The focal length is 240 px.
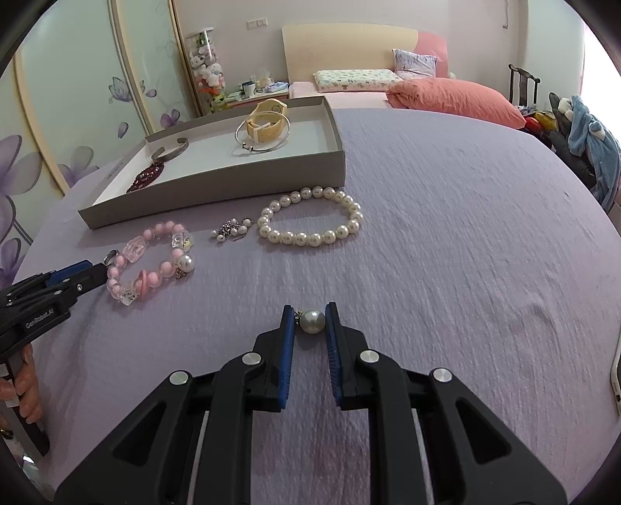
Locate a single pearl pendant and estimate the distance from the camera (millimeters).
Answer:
(312, 321), 121 millimeters

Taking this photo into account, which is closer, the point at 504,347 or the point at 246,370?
the point at 246,370

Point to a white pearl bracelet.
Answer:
(310, 221)

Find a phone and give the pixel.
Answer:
(616, 373)

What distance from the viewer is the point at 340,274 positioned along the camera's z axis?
0.146 m

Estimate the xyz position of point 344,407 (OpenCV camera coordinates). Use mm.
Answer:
(11, 47, 61)

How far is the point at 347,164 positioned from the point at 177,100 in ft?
6.491

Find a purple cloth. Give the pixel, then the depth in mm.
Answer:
[465, 232], 156 mm

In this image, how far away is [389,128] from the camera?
0.929 ft

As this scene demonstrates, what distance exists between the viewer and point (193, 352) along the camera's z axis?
12.0 centimetres

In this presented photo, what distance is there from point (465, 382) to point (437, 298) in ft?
0.176

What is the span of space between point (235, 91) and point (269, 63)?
395 mm

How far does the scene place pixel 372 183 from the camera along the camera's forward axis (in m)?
0.202

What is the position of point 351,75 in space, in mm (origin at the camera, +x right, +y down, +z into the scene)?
(304, -1307, 1408)

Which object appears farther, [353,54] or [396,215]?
[353,54]

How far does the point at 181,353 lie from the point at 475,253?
0.676 feet

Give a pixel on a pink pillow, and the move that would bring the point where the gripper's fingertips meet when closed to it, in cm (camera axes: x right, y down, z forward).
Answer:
[454,99], offset (66.4, -74.2, 65.8)

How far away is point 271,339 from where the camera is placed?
0.287ft

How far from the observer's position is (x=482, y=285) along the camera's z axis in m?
0.127

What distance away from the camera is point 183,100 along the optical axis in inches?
59.39

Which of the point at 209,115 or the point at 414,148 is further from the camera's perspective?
the point at 209,115

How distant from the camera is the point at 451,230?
0.159 metres
